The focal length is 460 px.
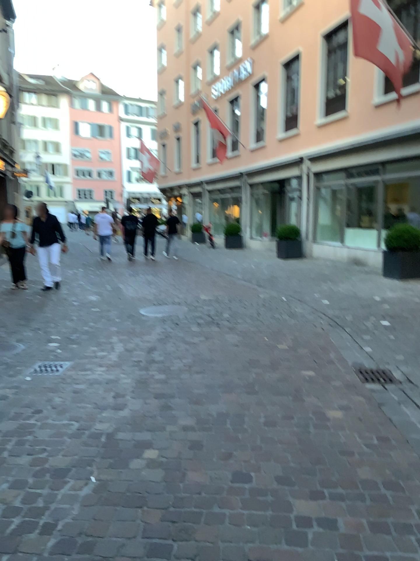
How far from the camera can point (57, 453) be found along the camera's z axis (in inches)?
103

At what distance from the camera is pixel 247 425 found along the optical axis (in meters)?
2.99

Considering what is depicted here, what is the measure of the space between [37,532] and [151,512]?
48cm

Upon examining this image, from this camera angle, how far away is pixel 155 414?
3.13 metres

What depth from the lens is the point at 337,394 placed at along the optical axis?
3559 mm

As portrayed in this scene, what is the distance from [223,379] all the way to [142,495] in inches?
66.4

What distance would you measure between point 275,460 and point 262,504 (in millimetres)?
438

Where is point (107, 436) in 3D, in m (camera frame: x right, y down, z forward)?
(-0.62, 0.98, 2.81)

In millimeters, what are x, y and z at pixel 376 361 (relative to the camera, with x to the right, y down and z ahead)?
(1550, 808, 4312)

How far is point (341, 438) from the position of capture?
282 centimetres

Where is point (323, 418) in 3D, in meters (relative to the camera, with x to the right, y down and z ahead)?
(0.76, 0.96, 3.10)

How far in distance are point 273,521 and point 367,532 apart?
385mm

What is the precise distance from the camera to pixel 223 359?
169 inches

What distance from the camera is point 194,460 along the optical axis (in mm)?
2545

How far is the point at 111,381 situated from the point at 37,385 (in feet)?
1.94

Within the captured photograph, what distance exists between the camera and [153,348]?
15.2 ft

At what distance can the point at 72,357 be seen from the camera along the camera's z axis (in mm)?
4488
